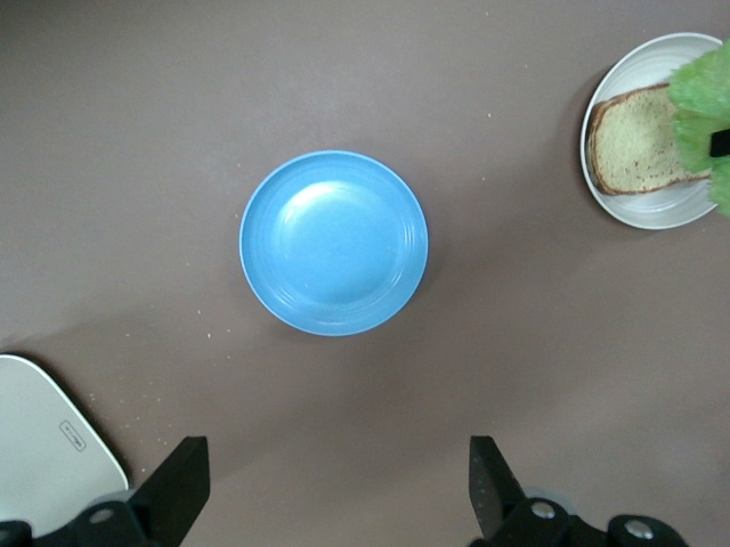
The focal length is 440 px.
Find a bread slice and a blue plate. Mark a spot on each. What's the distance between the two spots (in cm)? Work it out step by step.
Bread slice: at (632, 150), depth ≈ 47.4 cm
Blue plate: at (335, 234), depth ≈ 48.2 cm
Offset in the image plane ≈ 33.3 cm
Depth offset = 48.2 − 47.4 = 0.8 cm
Distance = √(offset in the image plane² + depth offset²) = √(33.3² + 0.8²) = 33.3 cm
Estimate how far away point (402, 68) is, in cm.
45.3
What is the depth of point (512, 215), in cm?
49.8
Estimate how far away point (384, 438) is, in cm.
55.5
